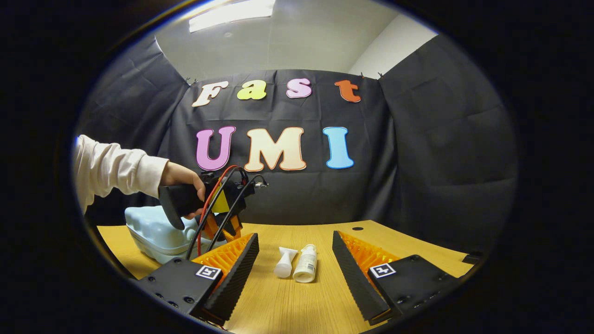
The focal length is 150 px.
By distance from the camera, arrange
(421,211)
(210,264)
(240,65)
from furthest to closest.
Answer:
(240,65) > (421,211) > (210,264)

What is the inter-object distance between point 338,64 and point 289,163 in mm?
2859

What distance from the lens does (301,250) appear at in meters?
0.40

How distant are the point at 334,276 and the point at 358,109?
1173 mm

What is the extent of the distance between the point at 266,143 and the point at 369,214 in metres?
0.84

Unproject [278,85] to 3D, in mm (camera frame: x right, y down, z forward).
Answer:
(-171, -839, 1085)

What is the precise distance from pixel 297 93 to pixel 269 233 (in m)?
1.14

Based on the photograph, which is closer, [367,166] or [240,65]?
[367,166]

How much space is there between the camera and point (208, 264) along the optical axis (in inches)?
2.74

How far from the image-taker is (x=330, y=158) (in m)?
0.90

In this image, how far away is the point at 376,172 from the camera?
34.99 inches

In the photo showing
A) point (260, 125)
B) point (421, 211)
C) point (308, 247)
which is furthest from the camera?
point (260, 125)

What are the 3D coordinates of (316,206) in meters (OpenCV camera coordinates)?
(0.108, 0.233, 0.832)

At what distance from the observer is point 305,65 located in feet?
7.24

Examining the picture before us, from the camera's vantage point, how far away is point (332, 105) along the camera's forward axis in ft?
3.31

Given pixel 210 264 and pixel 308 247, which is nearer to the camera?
pixel 210 264

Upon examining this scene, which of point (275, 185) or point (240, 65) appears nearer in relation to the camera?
point (275, 185)

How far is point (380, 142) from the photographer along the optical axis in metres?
0.93

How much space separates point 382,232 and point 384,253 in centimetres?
57.0

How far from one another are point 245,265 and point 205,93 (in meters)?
1.54

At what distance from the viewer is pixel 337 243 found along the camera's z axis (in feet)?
0.42

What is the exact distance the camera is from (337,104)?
101.3 cm

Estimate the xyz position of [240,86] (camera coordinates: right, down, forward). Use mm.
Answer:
(-516, -859, 1067)
